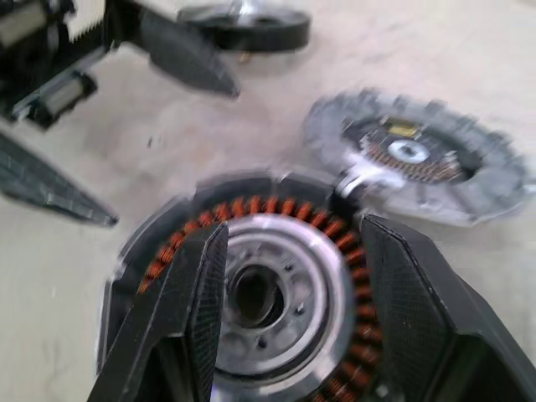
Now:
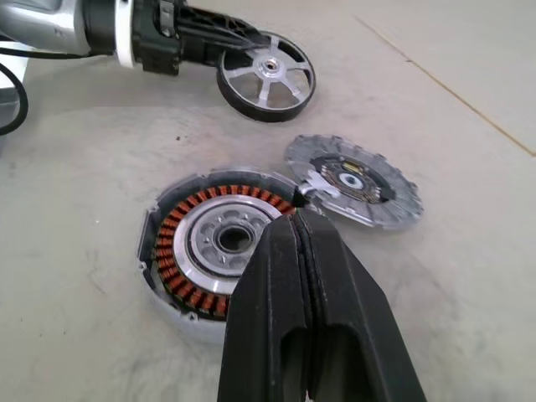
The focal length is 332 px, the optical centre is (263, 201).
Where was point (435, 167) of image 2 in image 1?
[520, 103]
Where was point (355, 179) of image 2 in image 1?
[413, 148]
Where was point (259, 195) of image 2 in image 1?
[277, 208]
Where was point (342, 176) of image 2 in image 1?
[392, 148]
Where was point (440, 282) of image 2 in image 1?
out of view
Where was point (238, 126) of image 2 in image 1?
[226, 106]
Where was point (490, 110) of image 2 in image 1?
out of view
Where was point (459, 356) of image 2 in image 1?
out of view
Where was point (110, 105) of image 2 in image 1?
hidden
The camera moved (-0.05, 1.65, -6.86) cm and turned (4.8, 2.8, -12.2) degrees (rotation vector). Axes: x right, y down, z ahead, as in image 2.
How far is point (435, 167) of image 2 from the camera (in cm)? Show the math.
Same point in image 1: (520, 103)
Lens distortion: small
Without the rotation = (520, 103) rotated by (-4.8, -2.8, 12.2) degrees = (503, 187)
Shift in x = 503 - 435 = 68 px
Pixels from centre = 503 - 263 = 240 px
Depth = (focal length · move right - pixels from centre · move ahead) / shift = (332 · (-0.05) - 240 · (-6.86)) / 68 = (-16.6 - (-1646.4)) / 68 = 1629.8 / 68 = 24.0 cm
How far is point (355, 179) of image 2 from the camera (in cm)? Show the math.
Same point in image 1: (413, 148)
Lens distortion: small
Without the rotation = (413, 148) rotated by (-4.8, -2.8, 12.2) degrees = (398, 207)
Shift in x = 398 - 355 = 43 px
Pixels from centre = 398 - 263 = 135 px
Depth = (focal length · move right - pixels from centre · move ahead) / shift = (332 · (-0.05) - 135 · (-6.86)) / 43 = (-16.6 - (-926.1)) / 43 = 909.5 / 43 = 21.2 cm
